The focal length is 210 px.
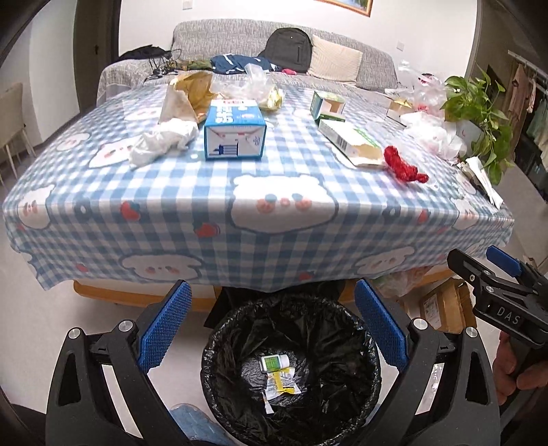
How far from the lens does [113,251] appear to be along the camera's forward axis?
0.211 m

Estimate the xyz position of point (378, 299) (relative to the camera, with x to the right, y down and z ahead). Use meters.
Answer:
(0.050, 0.035, 0.086)

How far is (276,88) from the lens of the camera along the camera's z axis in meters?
0.338

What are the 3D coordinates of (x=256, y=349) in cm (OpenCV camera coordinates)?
(-3.9, 30.5, 45.2)

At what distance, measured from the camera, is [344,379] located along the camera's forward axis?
0.297 m

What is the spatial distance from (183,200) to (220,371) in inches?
10.70

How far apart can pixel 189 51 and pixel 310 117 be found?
4.877 feet

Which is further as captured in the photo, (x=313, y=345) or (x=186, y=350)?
(x=186, y=350)

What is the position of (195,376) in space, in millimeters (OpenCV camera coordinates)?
(-197, 390, 414)

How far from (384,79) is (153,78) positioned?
183.5cm

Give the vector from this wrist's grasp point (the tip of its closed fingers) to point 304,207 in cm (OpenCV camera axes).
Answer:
(3.1, -5.1, 6.5)

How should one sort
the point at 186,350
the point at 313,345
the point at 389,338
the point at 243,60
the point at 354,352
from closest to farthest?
the point at 389,338
the point at 354,352
the point at 313,345
the point at 186,350
the point at 243,60

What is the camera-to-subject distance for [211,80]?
0.341 m

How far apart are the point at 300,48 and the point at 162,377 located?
195.1 cm

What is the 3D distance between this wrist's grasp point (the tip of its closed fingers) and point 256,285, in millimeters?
177

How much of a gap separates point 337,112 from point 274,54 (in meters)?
1.309

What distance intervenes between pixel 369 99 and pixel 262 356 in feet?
4.649

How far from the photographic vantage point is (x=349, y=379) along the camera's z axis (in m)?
0.284

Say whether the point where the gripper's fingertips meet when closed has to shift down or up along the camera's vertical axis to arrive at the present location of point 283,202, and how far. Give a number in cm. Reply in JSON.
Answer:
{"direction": "up", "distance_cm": 5.5}

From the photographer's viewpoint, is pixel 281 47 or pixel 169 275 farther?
pixel 281 47

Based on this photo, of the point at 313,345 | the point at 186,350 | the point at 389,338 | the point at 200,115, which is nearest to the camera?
the point at 389,338

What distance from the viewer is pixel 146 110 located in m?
0.336

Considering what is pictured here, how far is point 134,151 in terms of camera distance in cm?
18.4

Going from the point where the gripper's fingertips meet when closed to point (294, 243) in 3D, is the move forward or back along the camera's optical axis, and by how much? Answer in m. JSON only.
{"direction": "forward", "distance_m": 0.101}

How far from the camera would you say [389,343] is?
0.066m

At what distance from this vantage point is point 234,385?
0.337m
